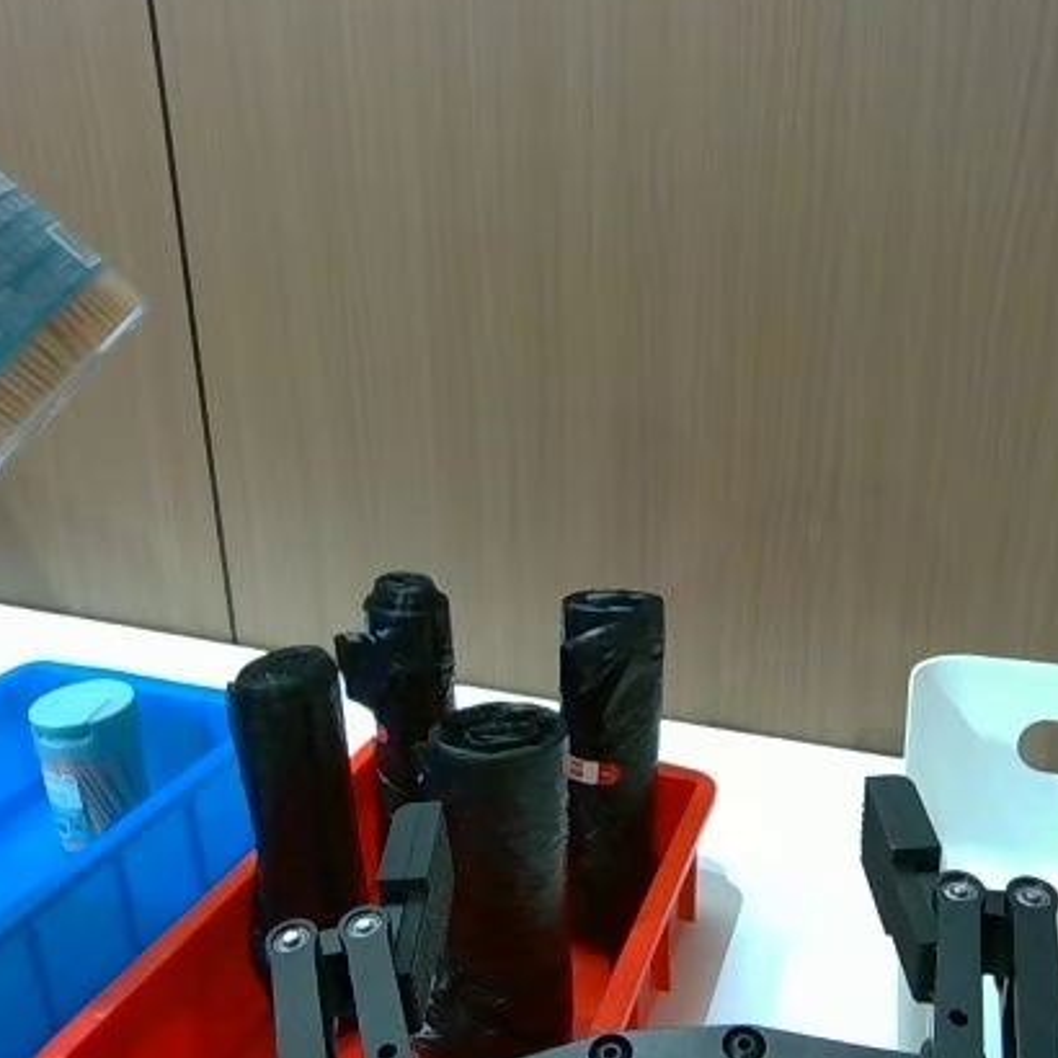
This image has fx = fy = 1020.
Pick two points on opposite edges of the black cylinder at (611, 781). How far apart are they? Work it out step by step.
Physical size ≈ 16.7 cm
Edge pixels: (611, 592), (611, 953)
Apparent size = 953 - 592 = 361 px
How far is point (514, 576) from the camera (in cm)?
66.6
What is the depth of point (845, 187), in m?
0.54
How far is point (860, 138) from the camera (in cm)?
52.7
